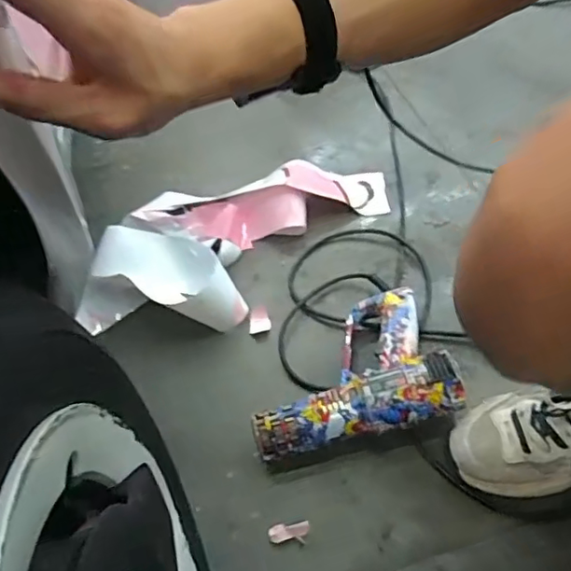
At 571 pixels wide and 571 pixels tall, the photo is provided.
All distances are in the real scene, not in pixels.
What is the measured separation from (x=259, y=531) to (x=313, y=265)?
1.250 ft

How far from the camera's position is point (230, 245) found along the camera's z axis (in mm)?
810

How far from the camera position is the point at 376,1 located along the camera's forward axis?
36.3cm

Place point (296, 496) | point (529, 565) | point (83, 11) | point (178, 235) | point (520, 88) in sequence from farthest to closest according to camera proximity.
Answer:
point (520, 88)
point (178, 235)
point (296, 496)
point (529, 565)
point (83, 11)

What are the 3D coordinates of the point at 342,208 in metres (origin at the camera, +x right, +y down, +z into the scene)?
(0.085, -0.111, 0.832)

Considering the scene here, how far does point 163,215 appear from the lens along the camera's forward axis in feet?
2.767

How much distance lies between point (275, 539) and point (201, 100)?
1.395 ft

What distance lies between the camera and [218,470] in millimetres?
609

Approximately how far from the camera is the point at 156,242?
31.73 inches

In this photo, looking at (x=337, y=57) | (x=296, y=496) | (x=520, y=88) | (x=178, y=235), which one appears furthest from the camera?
(x=520, y=88)

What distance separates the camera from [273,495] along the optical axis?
0.587 m

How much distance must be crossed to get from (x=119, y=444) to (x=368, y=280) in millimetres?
459

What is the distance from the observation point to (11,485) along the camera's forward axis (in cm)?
22.4

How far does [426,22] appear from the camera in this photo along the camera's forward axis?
1.231 feet

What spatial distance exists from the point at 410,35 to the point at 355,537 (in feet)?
1.476

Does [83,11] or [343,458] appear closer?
[83,11]

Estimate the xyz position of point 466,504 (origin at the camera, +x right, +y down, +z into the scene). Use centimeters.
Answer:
(18.3, 22.2, 54.9)

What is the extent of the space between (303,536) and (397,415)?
15.6 cm

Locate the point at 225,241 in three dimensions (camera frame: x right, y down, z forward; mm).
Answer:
(-85, -61, 808)

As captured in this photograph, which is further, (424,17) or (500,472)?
(500,472)

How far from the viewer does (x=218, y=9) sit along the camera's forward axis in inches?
13.91

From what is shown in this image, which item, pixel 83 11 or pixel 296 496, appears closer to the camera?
pixel 83 11

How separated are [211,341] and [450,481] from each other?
340 mm
